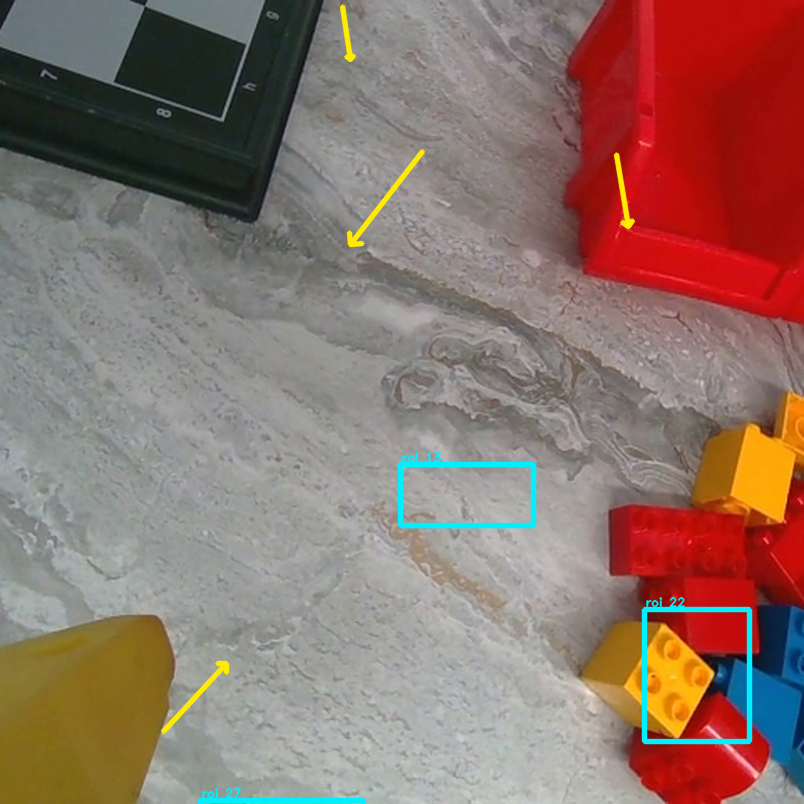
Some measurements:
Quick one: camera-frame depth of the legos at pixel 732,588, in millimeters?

Looks like 295 mm.

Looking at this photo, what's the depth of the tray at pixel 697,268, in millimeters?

The tray at pixel 697,268 sits about 329 mm away.

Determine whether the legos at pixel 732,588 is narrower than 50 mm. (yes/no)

yes

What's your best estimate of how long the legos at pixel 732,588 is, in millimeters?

My estimate is 48 mm.

